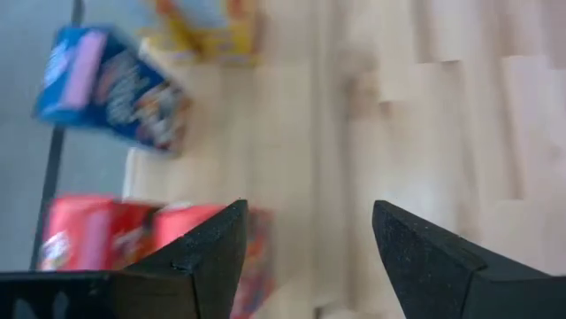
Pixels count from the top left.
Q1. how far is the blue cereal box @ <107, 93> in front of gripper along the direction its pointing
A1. 0.113 m more.

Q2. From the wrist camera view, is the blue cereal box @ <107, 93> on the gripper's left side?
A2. Yes.

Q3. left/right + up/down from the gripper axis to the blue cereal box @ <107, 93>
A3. Move the gripper 0.140 m to the left and 0.032 m up.

